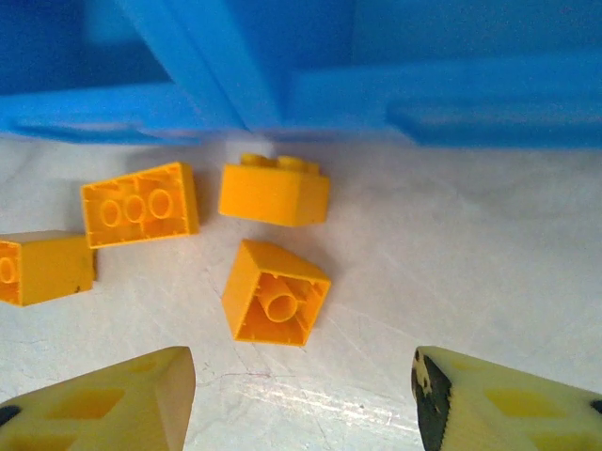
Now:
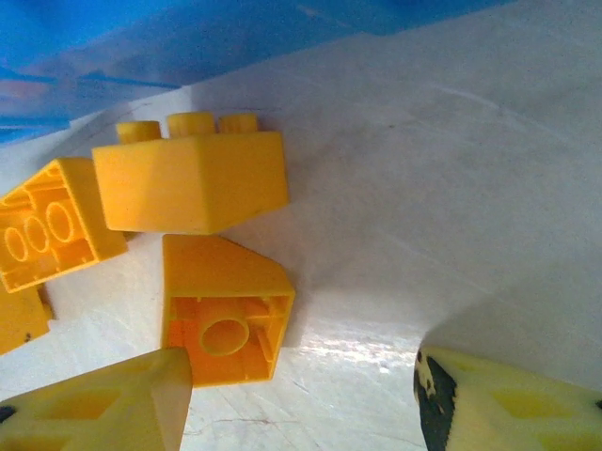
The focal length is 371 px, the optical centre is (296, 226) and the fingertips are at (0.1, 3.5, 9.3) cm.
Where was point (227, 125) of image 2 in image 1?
[306, 168]
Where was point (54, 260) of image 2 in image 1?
[140, 230]
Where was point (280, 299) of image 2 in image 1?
[321, 285]
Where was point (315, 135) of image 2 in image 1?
[351, 185]
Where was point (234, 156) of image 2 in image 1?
[310, 187]
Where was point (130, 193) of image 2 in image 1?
[246, 195]
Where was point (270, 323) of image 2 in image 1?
[310, 303]
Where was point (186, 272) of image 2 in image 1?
[266, 255]
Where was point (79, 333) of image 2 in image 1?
[117, 294]
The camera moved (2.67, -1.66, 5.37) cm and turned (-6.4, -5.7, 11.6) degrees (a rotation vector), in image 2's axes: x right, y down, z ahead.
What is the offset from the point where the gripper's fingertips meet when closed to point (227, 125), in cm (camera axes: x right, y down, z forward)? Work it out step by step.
Same point in image 1: (306, 168)
Lens distortion: small
With the camera's turn undone = (306, 168) rotated by (6.4, 5.7, -11.6) degrees = (327, 120)
Disparity in x = 327 - 227 = 100 px
Pixels from centre = 327 - 296 = 31 px
Depth = (focal length · move right - pixels from centre · move ahead) / disparity = (371 · 2.67 - 31 · 5.37) / 100 = (990.57 - 166.47) / 100 = 824.1 / 100 = 8.2 cm
Right of the camera = (x - centre x) · depth / focal length = (227 - 296) · 8.2 / 371 = -1.5 cm
Down from the camera = (y - centre y) · depth / focal length = (125 - 226) · 8.2 / 371 = -2.2 cm
From the fingertips = (right, down, depth) - fingertips = (-1.5, -2.2, 8.2) - (0.1, 3.5, 9.3) = (-1.6, -5.7, -1.1) cm
If I closed now, would that point be between the fingertips? no
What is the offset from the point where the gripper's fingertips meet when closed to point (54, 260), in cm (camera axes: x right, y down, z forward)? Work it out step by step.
Same point in image 1: (140, 230)
Lens distortion: small
With the camera's turn undone = (140, 230) rotated by (6.4, 5.7, -11.6) degrees = (181, 216)
Disparity in x = 181 - 54 = 127 px
Pixels from centre = 181 - 296 = -115 px
Depth = (focal length · move right - pixels from centre · move ahead) / disparity = (371 · 2.67 - (-115) · 5.37) / 127 = (990.57 - (-617.55)) / 127 = 1608.12 / 127 = 12.7 cm
Right of the camera = (x - centre x) · depth / focal length = (54 - 296) · 12.7 / 371 = -8.3 cm
Down from the camera = (y - centre y) · depth / focal length = (260 - 226) · 12.7 / 371 = 1.2 cm
From the fingertips = (right, down, depth) - fingertips = (-8.3, 1.2, 12.7) - (0.1, 3.5, 9.3) = (-8.4, -2.3, 3.4) cm
If I closed now, would that point be between the fingertips? no
